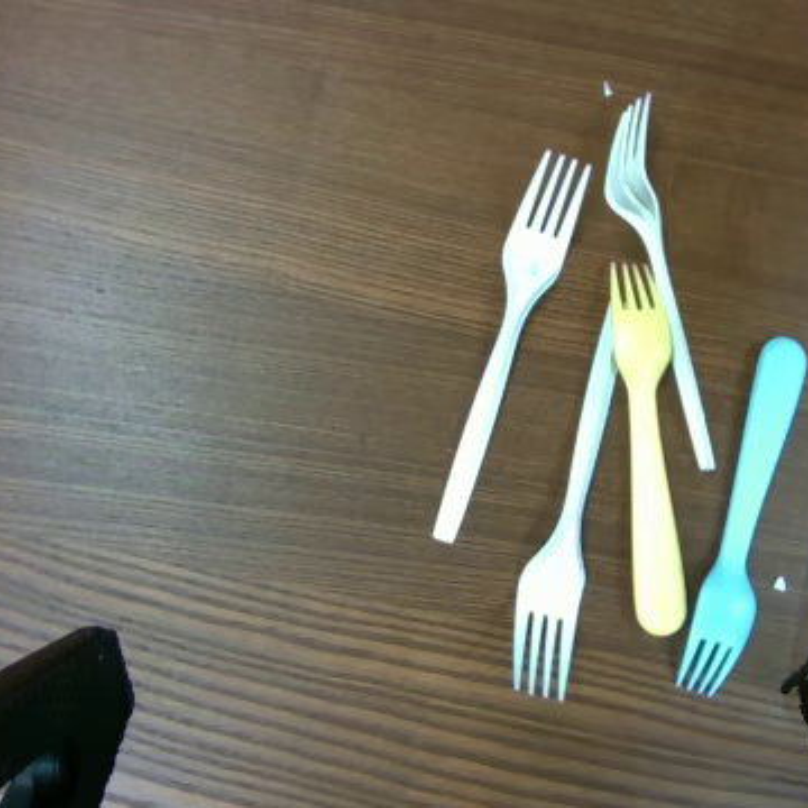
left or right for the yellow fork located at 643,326 Looks like right.
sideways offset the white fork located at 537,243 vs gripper Just about 2.7 cm right.
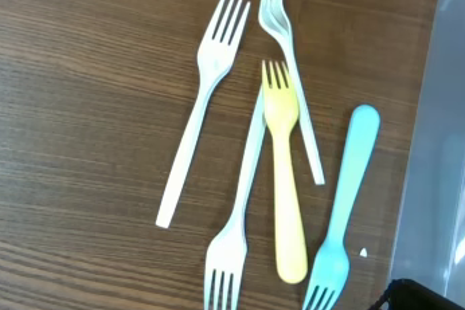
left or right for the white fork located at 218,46 Looks like right.
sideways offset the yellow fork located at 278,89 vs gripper Just about 7.1 cm right.
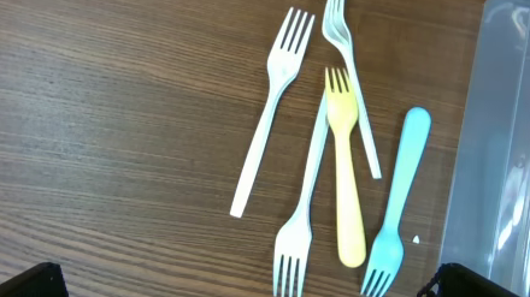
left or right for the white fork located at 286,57 Looks like right.
